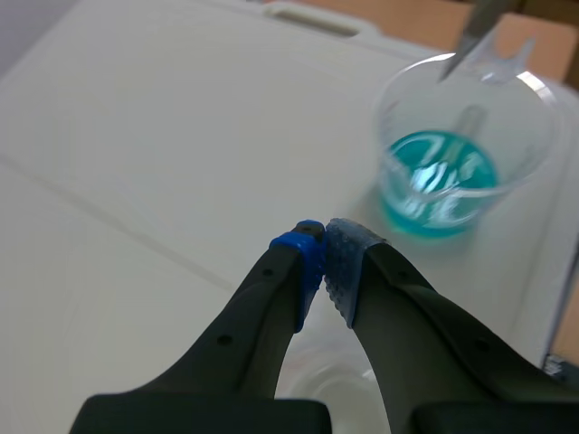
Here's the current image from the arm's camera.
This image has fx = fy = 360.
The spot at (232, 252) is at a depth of 10.4 in.
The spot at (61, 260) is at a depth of 11.0 in.
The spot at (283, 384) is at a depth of 8.8 in.
